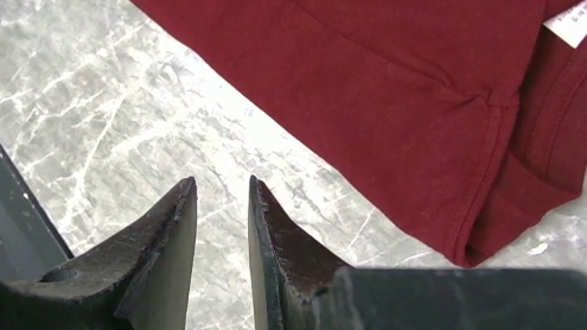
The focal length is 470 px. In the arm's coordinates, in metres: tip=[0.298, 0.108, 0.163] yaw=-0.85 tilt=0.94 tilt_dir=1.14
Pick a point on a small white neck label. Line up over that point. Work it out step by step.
Small white neck label: pixel (574, 23)
Going straight down, the gripper lands at: (351, 155)
Error right in the picture ≈ 0.108 m
Error up in the picture ≈ 0.069 m
Picture right, in the arm's axes = (cos(yaw), sin(yaw)) = (cos(-0.85), sin(-0.85)) = (0.660, -0.751)
Picture up, in the arm's axes = (-sin(yaw), cos(yaw)) = (0.751, 0.660)
Move = error right * picture right + error up * picture up = 0.108 * (0.660, -0.751) + 0.069 * (0.751, 0.660) = (0.123, -0.036) m
Goal = tip + move = (0.298, 0.108) + (0.123, -0.036) = (0.421, 0.072) m
Length of the move = sqrt(0.123^2 + (-0.036)^2) = 0.128 m
Lined up to begin with (within 0.02 m)? 0.128 >= 0.02, so no
